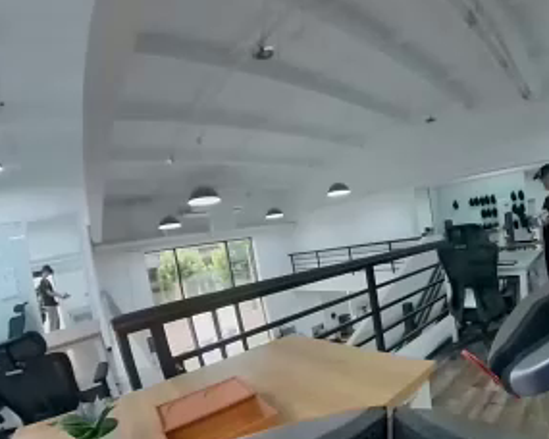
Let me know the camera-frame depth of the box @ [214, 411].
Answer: 0.66 m
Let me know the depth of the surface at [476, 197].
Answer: 5.13 m
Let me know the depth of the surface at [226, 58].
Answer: 3.89 m
